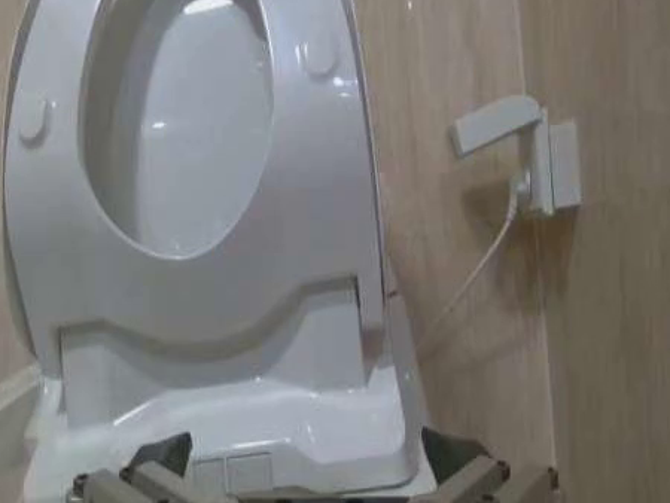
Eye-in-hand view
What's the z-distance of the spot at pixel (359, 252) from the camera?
37.2 cm.

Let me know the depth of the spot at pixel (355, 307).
38.0 cm.

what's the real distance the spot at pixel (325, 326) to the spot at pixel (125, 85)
24.1 cm.

